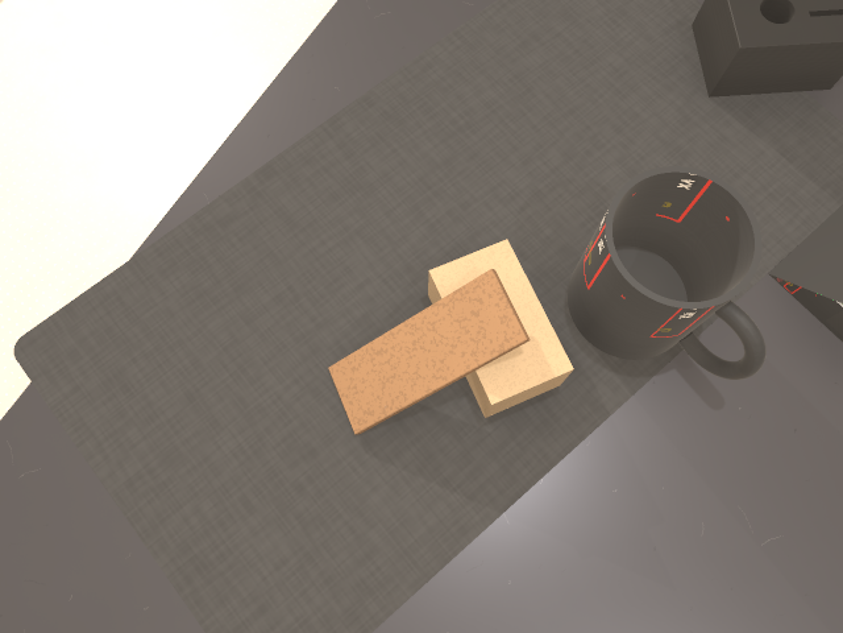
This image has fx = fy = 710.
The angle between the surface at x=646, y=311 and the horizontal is 90°.
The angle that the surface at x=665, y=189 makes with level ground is 90°.
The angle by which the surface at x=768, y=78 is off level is 90°.
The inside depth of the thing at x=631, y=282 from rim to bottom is 90 mm.
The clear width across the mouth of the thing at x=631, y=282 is 69 mm.
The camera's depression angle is 72°.
